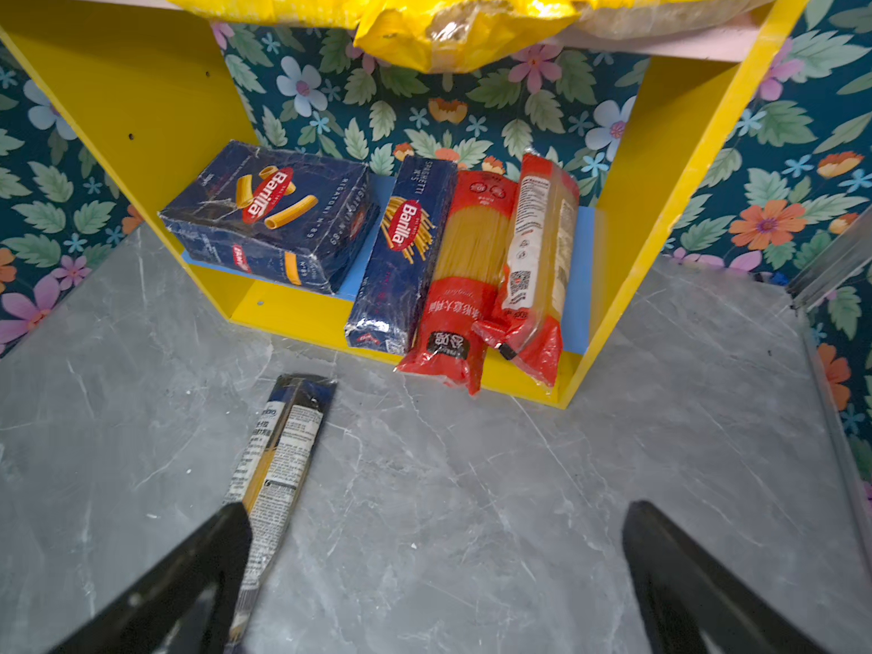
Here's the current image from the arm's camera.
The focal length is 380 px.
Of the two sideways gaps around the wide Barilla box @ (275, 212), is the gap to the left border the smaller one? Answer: yes
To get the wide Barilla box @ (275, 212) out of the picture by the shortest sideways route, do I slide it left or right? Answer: left
